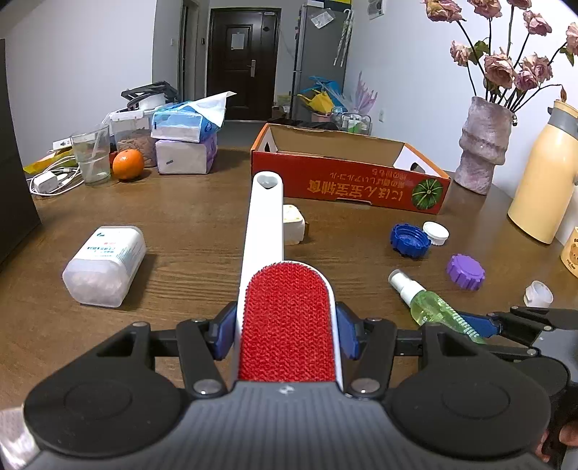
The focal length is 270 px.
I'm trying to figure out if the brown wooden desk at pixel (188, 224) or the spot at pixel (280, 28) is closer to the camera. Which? The brown wooden desk at pixel (188, 224) is the nearer one.
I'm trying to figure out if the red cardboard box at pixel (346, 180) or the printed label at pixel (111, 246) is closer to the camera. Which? The printed label is the nearer one.
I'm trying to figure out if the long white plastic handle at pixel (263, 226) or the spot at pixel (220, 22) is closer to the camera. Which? The long white plastic handle at pixel (263, 226) is the nearer one.
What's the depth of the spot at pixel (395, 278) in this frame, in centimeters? I'd say 25.7 cm.
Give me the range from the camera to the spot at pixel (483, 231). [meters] 0.399 m.
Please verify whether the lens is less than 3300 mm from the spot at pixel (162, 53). Yes.
